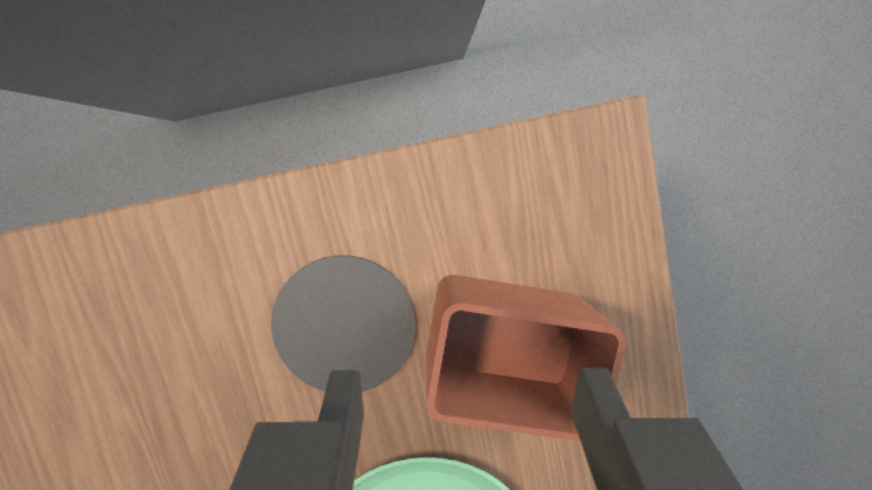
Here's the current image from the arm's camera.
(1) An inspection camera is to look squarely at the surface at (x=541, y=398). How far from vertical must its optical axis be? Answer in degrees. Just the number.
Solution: 90
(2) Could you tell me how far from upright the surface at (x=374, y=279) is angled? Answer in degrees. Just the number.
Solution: 90
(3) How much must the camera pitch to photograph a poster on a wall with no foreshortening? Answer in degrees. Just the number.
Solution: 81
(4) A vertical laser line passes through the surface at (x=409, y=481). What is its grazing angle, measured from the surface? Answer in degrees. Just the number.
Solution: 90
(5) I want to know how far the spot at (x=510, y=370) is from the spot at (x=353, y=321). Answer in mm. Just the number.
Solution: 112
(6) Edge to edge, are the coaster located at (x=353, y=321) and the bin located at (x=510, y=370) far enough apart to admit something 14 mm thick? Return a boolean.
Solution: false
